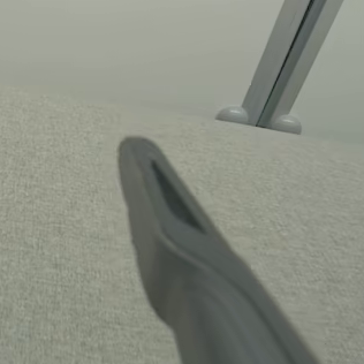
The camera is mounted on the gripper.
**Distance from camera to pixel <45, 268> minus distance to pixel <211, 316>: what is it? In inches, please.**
7.4 in.

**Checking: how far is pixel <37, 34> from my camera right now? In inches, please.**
26.9 in.

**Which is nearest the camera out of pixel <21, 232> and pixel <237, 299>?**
Pixel <237, 299>.

